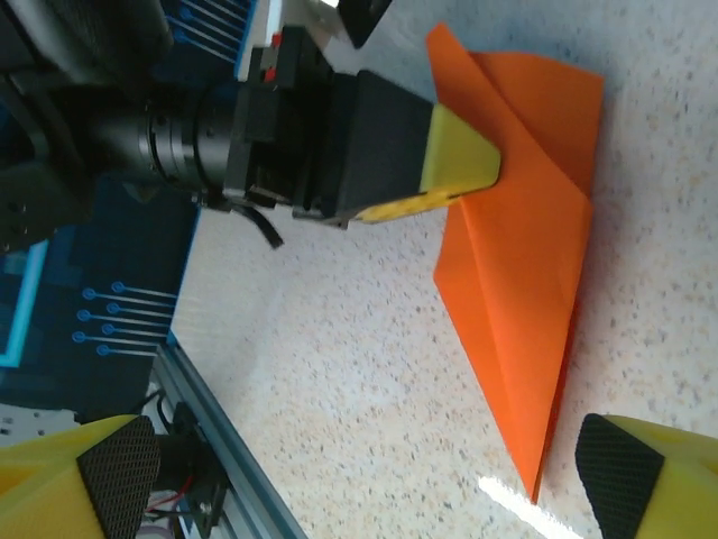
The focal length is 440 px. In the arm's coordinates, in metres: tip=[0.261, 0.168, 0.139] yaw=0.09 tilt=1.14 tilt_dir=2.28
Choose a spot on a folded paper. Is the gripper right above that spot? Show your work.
Folded paper: at (527, 270)
Going straight down, the gripper lands at: (634, 436)
Error right in the picture ≈ -0.015 m
Error up in the picture ≈ 0.067 m
Picture right, in the arm's axes = (cos(yaw), sin(yaw)) = (cos(0.09), sin(0.09)) = (0.996, 0.090)
Picture up, in the arm's axes = (-sin(yaw), cos(yaw)) = (-0.090, 0.996)
Move = error right · picture right + error up · picture up = -0.015 · (0.996, 0.090) + 0.067 · (-0.090, 0.996) = (-0.021, 0.065) m
Goal = tip + move = (0.261, 0.168) + (-0.021, 0.065) = (0.240, 0.233) m
Length of the move = √((-0.021)² + 0.065²) = 0.068 m
Lined up (within 0.02 m)? 0.068 ≥ 0.02, so no
